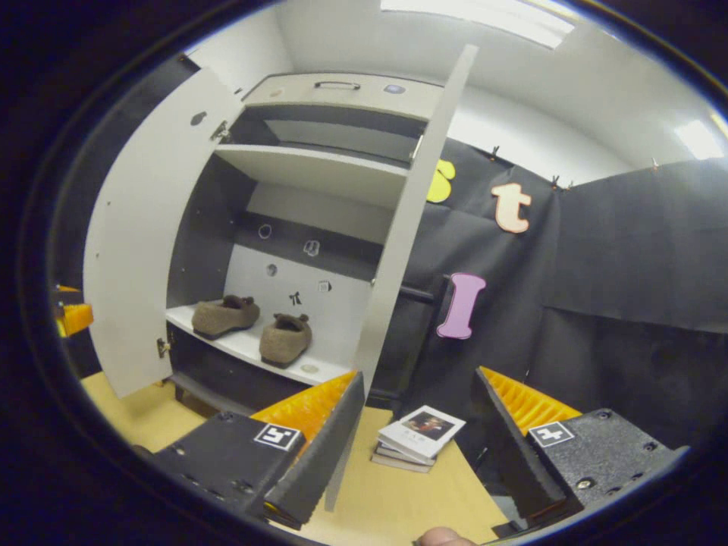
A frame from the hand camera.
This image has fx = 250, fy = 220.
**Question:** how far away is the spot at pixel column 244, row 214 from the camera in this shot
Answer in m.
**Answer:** ~0.728 meters

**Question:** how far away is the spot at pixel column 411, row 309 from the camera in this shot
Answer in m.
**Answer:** ~0.973 meters

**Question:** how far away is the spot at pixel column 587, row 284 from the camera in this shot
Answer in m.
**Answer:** ~0.593 meters

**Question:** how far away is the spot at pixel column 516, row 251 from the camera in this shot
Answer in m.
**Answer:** ~0.858 meters

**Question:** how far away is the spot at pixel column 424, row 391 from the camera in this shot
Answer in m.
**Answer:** ~0.989 meters

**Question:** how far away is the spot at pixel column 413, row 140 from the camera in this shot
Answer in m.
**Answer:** ~0.516 meters

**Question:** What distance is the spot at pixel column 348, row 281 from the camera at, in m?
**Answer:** ~0.691 meters

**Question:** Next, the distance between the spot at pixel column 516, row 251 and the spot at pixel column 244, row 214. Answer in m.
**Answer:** ~1.050 meters

